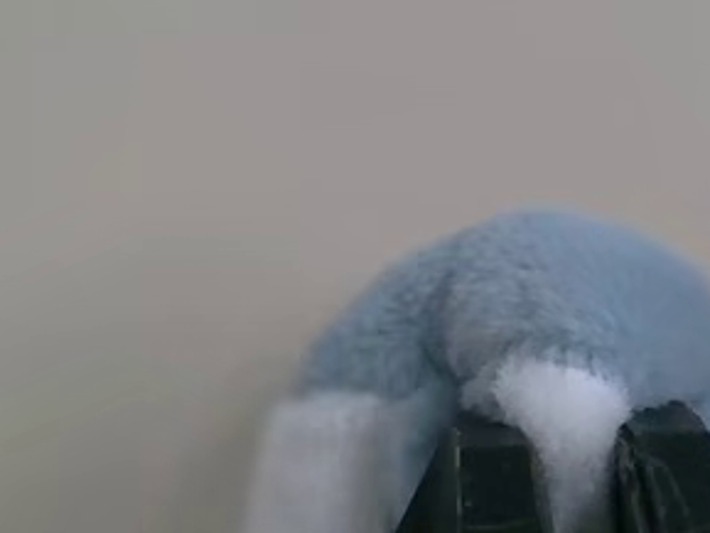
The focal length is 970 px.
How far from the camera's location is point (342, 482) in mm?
101

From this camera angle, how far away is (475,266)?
0.342 ft

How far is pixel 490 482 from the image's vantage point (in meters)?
0.075

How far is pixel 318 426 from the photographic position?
0.104 meters

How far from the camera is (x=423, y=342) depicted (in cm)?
10.2

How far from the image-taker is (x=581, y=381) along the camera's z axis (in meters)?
0.086

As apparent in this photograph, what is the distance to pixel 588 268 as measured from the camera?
10.2 centimetres

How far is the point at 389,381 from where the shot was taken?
0.332 feet
